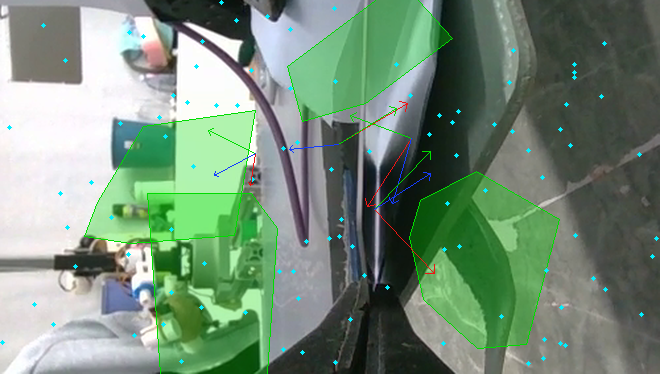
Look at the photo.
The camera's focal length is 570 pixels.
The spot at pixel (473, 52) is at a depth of 0.10 m.
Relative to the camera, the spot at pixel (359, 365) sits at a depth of 0.09 m.
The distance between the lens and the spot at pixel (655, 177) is 0.15 m.
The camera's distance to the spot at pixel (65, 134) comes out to 2.90 m.
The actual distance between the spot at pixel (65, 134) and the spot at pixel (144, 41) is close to 0.60 m.
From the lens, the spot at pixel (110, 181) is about 2.89 m away.
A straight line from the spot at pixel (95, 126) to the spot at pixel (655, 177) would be 3.06 m long.
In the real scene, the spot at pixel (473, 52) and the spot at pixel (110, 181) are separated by 2.98 m, point to point.
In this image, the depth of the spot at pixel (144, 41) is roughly 3.05 m.
